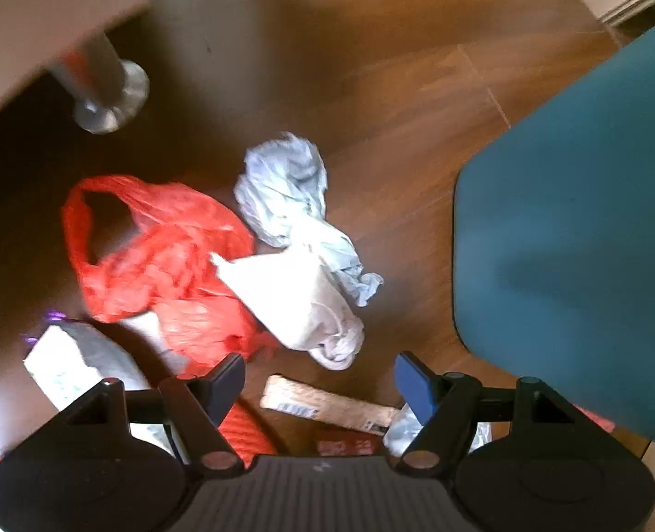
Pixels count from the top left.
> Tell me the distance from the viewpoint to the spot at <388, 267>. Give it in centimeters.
around 27.4 centimeters
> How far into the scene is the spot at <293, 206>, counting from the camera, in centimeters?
around 22.7 centimeters
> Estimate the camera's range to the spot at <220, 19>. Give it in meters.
around 0.236 meters
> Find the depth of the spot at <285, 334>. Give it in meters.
around 0.202 meters
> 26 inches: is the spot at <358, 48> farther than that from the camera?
no
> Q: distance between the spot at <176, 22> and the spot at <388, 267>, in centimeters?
around 28.9 centimeters
